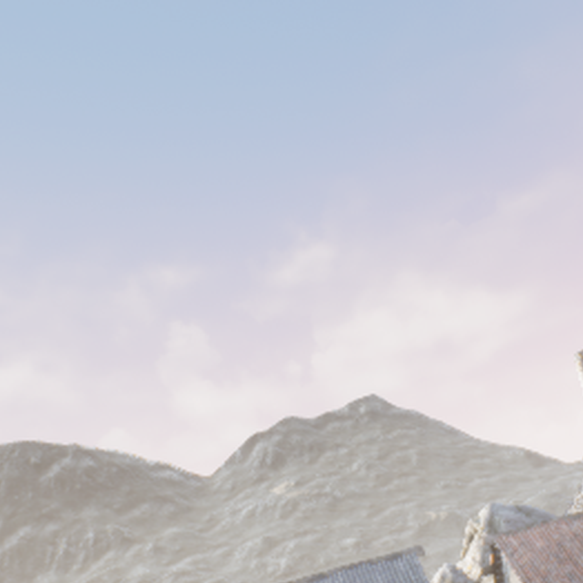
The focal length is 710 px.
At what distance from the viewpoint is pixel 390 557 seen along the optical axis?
24.7 metres

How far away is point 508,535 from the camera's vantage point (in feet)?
85.1

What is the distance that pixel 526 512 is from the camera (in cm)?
3500

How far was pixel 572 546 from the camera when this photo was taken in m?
24.9
